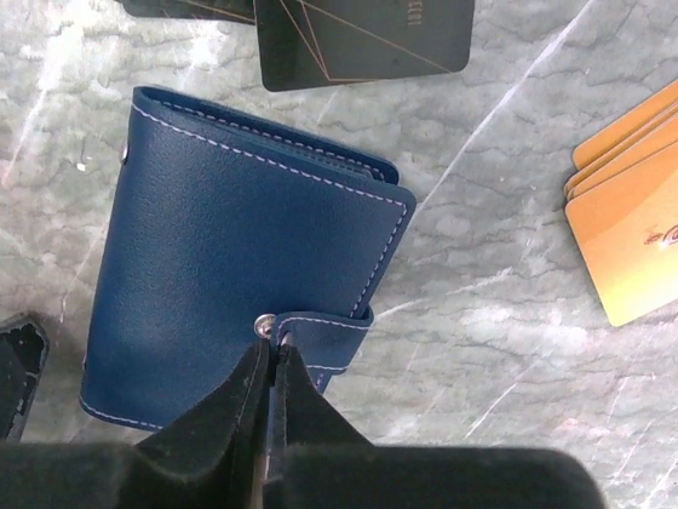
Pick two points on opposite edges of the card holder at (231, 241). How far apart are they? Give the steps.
True size ≈ 8.1 cm
Edges: (104, 250), (371, 300)
Apparent size = √((371 - 104)² + (300 - 250)²) = 272 px
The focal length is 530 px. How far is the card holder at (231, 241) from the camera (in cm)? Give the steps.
Distance = focal length · true size / apparent size = 530 · 8.1 / 272 = 15.8 cm
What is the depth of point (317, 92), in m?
0.138
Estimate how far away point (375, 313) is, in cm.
17.6
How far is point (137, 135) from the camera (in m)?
0.138
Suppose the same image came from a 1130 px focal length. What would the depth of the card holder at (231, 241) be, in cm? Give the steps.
Distance = focal length · true size / apparent size = 1130 · 8.1 / 272 = 33.7 cm
